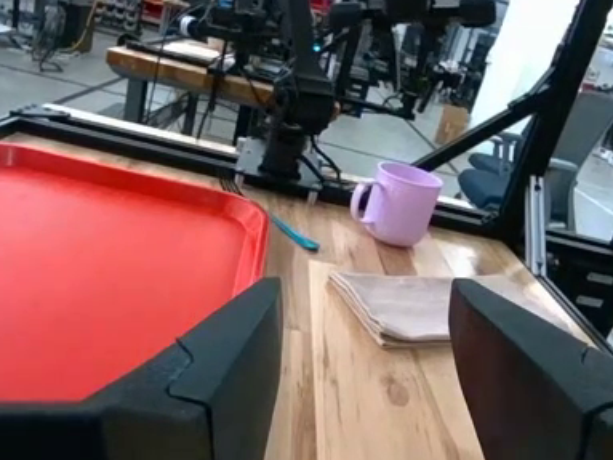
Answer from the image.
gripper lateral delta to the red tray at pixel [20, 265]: Left 260 mm.
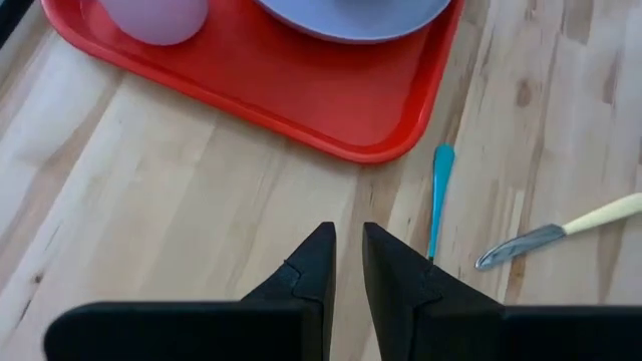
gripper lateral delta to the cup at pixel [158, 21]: Left 138 mm.
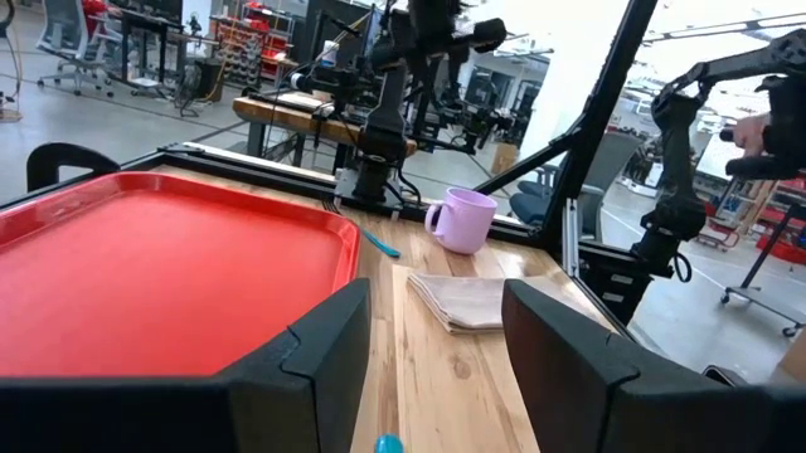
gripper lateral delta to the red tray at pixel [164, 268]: Left 260 mm.
